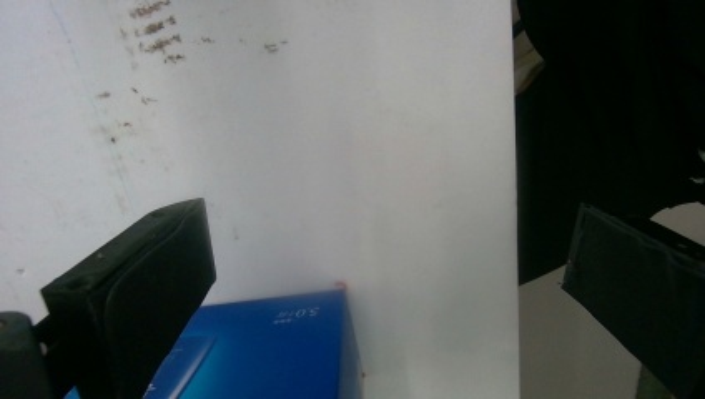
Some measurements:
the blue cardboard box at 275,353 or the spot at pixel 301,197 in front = blue cardboard box at 275,353
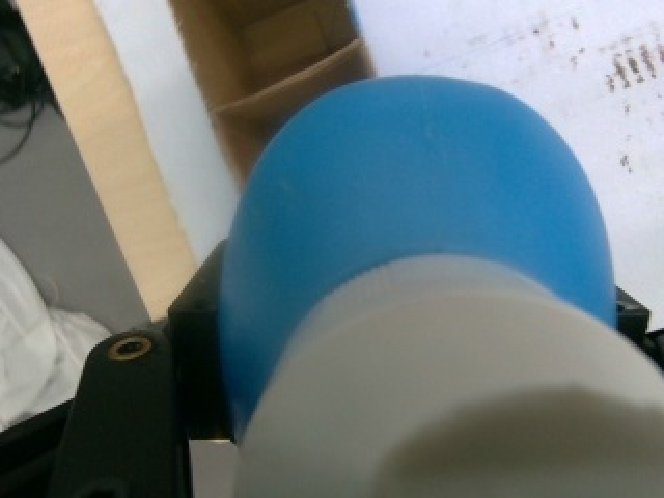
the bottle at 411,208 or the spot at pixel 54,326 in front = bottle at 411,208
